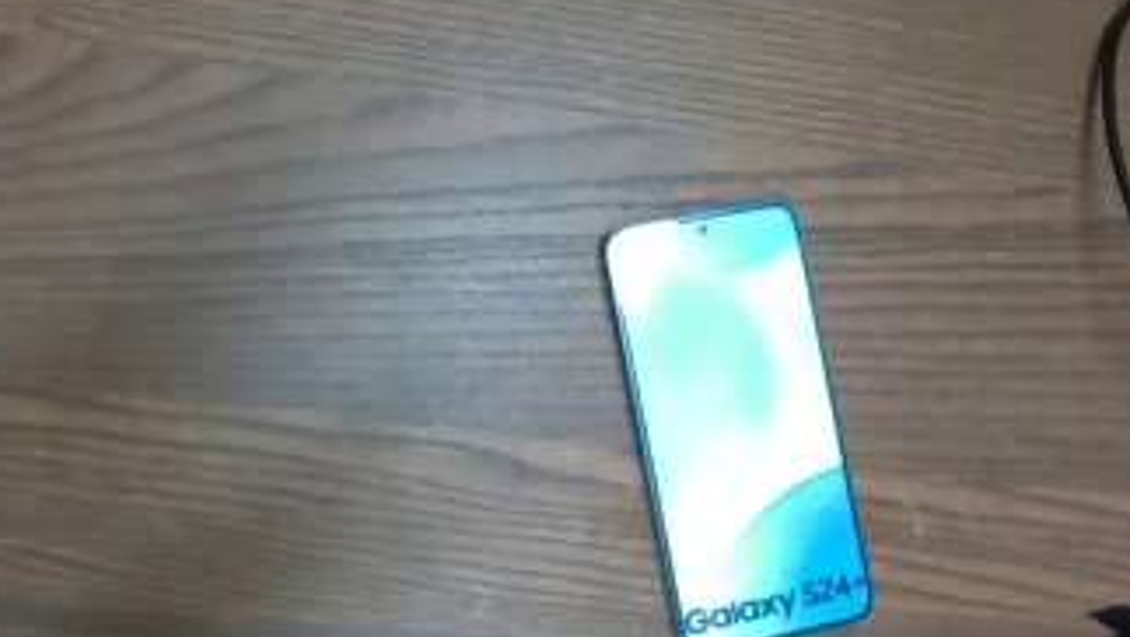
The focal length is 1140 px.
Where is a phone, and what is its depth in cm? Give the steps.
Pixel: (736, 428)
Edge pixels: (643, 446), (835, 408)
Size in the image = √((835 − 643)² + (446 − 408)²) = 196 px
Real size ≈ 7.4 cm
Depth = focal length × real size ÷ size in the image = 1140 × 7.4 ÷ 196 = 43.0 cm
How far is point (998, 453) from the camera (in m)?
0.44
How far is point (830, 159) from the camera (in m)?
0.44
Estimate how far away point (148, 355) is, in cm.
39.2
